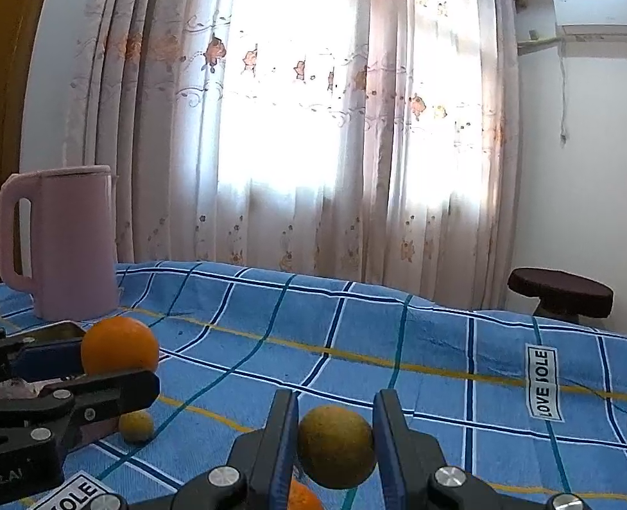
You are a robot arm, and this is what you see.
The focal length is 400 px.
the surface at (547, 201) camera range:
2.19 meters.
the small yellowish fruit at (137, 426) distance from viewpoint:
0.25 meters.
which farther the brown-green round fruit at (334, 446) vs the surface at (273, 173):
The surface at (273, 173).
